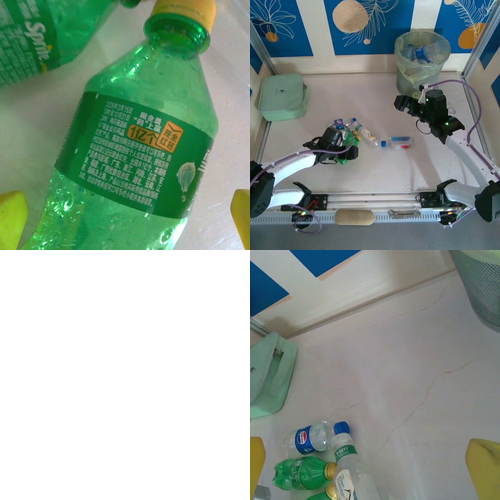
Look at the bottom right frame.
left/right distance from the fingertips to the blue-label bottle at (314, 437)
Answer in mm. Left 99 millimetres.
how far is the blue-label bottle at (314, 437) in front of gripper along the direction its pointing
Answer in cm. 23.6 centimetres.
